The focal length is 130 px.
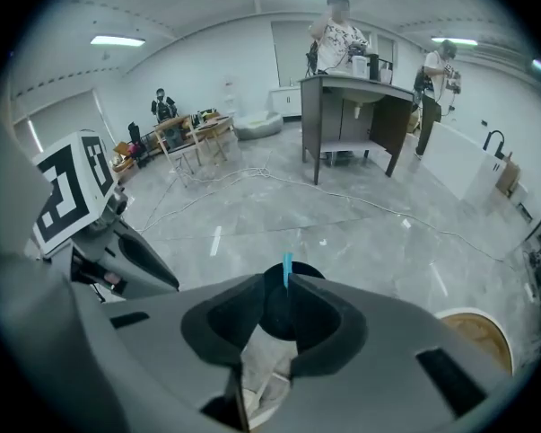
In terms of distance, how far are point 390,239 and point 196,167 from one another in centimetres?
211.2

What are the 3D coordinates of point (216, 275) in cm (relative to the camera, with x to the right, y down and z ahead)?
(-27.8, 30.5, 64.9)

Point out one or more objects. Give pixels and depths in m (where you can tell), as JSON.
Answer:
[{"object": "crumpled grey paper", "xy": [264, 366]}, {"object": "dark desk", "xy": [348, 116], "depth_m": 0.931}]

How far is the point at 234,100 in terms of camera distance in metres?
2.470

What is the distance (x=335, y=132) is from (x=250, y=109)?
2605 millimetres

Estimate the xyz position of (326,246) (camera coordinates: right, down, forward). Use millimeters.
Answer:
(287, 158, 663)

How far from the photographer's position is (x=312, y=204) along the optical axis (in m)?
0.874

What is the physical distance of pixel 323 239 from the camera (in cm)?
69.4

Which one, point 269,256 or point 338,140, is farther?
point 338,140

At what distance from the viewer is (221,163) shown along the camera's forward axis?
155.5 cm

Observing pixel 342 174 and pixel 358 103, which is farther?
pixel 342 174

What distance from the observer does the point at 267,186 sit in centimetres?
108.5

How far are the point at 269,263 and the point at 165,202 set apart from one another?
1.252 m

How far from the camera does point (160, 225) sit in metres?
0.962

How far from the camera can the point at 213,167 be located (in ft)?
5.006

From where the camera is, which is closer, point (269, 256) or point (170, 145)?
point (269, 256)

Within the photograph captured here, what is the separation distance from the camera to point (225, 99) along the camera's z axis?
2440 millimetres

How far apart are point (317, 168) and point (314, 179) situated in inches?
3.91
